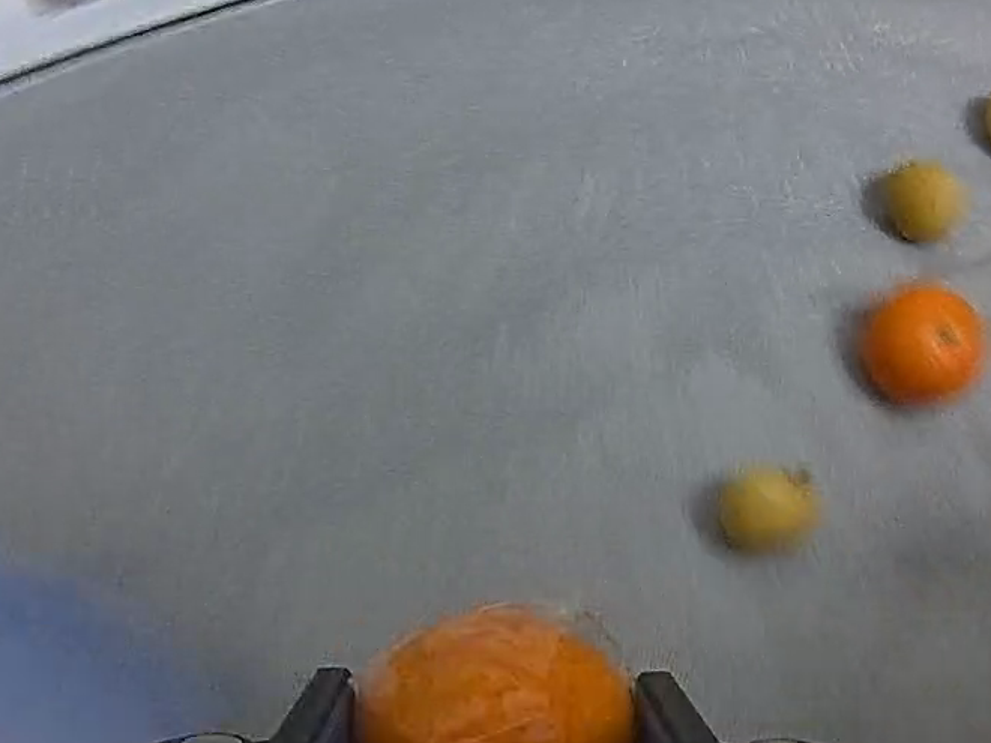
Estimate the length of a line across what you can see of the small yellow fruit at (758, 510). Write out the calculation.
True size ~ 2.9 cm
Edge pixels: (712, 510), (819, 510)
Size in the image = 819 - 712 = 107 px
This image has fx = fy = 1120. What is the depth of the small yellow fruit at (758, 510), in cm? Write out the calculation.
Distance from the camera = focal length * true size / size in the image = 1120 * 2.9 / 107 = 30.4 cm
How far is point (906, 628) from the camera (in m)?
0.284
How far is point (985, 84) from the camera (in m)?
0.364
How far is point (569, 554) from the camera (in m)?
0.294
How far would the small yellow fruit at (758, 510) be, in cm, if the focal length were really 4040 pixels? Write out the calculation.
Distance from the camera = focal length * true size / size in the image = 4040 * 2.9 / 107 = 109.5 cm
